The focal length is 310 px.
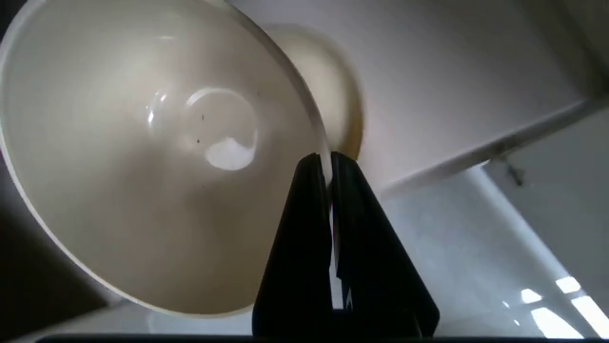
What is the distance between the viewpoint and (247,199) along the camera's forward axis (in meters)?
0.193

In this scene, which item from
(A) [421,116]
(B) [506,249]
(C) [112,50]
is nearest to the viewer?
(C) [112,50]

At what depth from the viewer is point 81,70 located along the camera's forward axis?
0.163m

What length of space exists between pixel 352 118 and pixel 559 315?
1.681ft

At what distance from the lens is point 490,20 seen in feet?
0.700

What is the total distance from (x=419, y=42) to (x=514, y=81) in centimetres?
6.9

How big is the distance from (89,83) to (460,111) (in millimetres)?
228

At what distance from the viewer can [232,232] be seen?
0.190 m

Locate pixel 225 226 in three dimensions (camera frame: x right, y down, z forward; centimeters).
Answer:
(-4.9, 3.4, 19.3)

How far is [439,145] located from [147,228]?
0.647ft

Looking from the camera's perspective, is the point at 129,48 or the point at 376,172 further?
the point at 376,172

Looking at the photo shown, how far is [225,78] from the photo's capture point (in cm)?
17.8

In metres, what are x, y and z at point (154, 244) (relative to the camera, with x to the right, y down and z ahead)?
(-0.088, 0.043, 0.184)

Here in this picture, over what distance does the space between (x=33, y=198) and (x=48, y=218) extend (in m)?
0.012

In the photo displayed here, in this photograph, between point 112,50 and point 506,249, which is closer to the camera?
point 112,50

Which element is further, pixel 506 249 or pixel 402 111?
pixel 506 249

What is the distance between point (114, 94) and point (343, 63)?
0.161 meters

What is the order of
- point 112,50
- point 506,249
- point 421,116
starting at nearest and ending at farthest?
point 112,50 → point 421,116 → point 506,249

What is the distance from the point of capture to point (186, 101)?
192mm

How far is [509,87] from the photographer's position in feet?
0.675

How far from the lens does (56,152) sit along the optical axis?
168mm

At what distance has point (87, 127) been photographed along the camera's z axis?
0.177 meters

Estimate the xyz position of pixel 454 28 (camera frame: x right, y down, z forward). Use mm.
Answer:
(106, -101, 221)
